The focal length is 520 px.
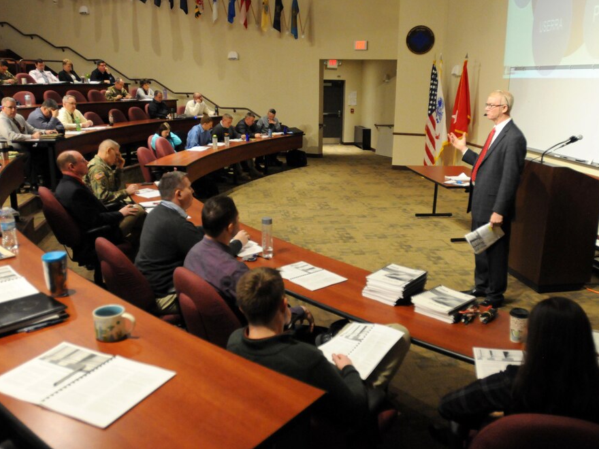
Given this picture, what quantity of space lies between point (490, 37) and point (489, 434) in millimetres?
7778

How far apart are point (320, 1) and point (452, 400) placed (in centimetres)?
1152

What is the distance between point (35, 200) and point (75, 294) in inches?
181

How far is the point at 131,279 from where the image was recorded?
2738 mm

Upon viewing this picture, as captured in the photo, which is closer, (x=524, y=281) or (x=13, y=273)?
(x=13, y=273)

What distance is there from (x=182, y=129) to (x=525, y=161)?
7.42 metres

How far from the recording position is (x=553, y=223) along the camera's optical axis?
4143mm

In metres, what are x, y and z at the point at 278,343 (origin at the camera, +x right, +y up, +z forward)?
(-0.07, -0.40, 1.76)

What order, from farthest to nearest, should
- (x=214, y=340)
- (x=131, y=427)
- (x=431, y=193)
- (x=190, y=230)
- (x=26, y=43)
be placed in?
(x=26, y=43) → (x=431, y=193) → (x=190, y=230) → (x=214, y=340) → (x=131, y=427)

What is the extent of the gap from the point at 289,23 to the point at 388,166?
4.05 meters

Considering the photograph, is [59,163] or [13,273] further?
[59,163]

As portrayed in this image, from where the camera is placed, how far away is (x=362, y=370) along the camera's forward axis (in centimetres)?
201

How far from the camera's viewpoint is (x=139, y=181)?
336 inches

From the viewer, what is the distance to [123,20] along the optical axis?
12.3 meters

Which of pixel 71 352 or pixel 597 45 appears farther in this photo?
pixel 597 45

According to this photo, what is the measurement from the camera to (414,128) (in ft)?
35.2

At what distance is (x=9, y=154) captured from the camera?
561 centimetres

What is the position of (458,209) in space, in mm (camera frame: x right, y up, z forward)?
(2228, 205, 7270)

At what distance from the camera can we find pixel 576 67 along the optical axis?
5518 mm

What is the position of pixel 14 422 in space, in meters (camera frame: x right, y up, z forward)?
(-0.79, -0.55, 1.48)

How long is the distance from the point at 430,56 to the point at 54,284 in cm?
955

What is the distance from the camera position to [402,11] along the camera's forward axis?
404 inches

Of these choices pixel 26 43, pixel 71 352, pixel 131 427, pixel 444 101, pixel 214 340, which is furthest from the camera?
pixel 26 43
